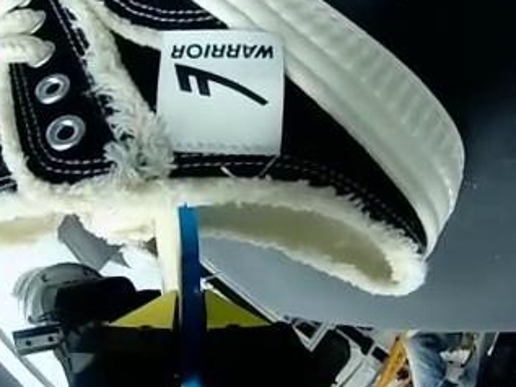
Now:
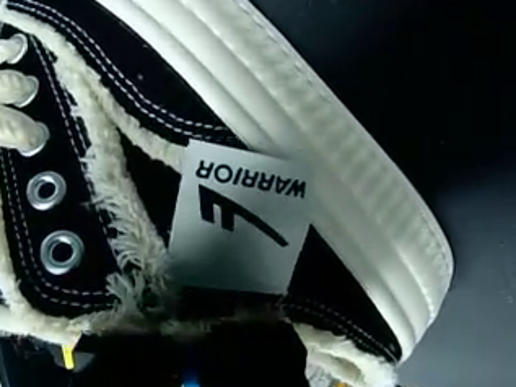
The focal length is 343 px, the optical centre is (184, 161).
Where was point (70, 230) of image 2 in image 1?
[73, 114]
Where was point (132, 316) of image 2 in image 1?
[128, 176]
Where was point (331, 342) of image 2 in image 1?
[337, 203]
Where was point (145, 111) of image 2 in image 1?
[135, 12]
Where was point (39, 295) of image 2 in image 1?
[45, 168]
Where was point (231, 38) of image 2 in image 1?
out of view
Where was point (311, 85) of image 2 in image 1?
out of view
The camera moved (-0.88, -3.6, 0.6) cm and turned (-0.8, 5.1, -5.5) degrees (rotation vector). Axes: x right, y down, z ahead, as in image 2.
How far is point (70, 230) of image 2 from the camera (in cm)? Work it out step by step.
Match in image 1: (73, 114)
Lens distortion: too large to triangulate
Estimated depth ≈ 8.2 cm
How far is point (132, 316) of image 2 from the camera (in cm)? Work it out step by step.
Match in image 1: (128, 176)
Lens distortion: too large to triangulate
Estimated depth ≈ 7.6 cm
